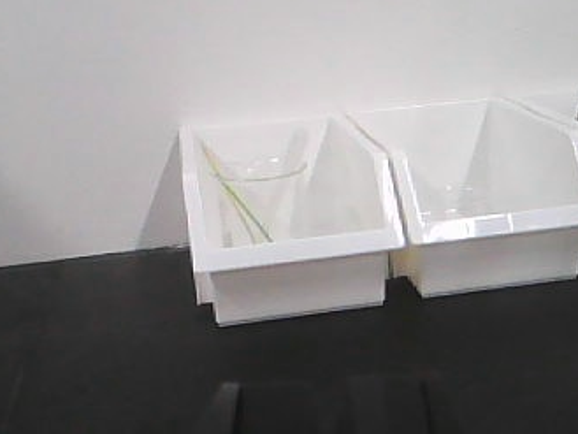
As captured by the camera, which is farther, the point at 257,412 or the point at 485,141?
the point at 485,141

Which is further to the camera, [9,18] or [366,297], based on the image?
[9,18]

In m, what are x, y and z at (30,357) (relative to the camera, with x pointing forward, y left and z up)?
(0.632, 0.184, -0.101)

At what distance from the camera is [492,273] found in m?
0.671

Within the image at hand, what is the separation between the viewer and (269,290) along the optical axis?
64.6cm

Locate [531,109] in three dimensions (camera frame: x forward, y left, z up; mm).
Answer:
(784, -220, 97)

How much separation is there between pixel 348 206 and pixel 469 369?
205 millimetres

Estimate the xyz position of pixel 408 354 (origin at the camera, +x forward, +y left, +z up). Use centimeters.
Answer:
(58.7, -8.1, -9.3)

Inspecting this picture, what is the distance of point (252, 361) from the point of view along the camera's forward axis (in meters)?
0.596

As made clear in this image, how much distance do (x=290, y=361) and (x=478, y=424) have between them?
0.145 meters

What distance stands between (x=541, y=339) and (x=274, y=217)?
0.783ft

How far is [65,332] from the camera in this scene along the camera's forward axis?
669mm

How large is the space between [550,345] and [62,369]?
334 millimetres

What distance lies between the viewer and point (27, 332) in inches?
26.61

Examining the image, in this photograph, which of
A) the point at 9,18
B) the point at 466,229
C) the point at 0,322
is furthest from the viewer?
the point at 9,18

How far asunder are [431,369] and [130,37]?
1.376 ft

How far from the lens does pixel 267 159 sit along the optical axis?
825 millimetres

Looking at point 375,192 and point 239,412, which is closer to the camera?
point 239,412

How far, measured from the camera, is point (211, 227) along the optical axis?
63.7cm

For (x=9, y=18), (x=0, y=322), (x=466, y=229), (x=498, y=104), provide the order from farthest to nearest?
1. (x=498, y=104)
2. (x=9, y=18)
3. (x=0, y=322)
4. (x=466, y=229)

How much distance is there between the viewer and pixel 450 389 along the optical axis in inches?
21.10

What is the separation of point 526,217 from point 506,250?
0.032 metres

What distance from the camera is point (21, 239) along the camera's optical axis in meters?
0.831
